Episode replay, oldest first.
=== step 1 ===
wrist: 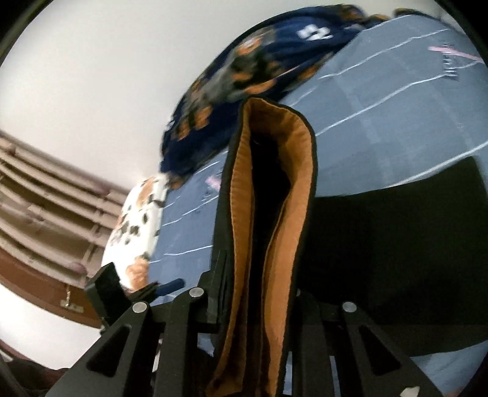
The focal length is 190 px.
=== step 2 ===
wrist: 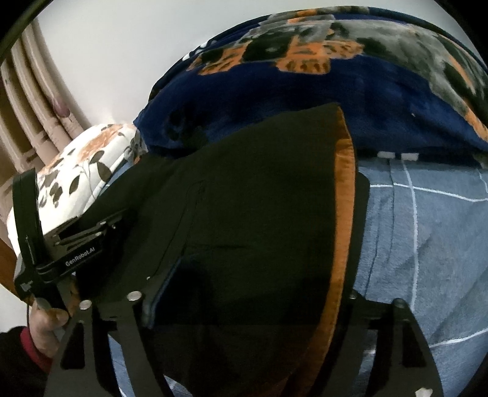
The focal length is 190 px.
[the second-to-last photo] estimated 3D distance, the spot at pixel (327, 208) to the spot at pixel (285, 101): 27.7cm
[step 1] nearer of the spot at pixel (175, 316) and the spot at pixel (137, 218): the spot at pixel (175, 316)
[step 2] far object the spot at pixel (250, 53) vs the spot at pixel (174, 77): the spot at pixel (174, 77)
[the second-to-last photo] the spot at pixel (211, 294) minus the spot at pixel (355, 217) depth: -9.2cm
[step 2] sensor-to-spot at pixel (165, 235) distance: 15.1cm
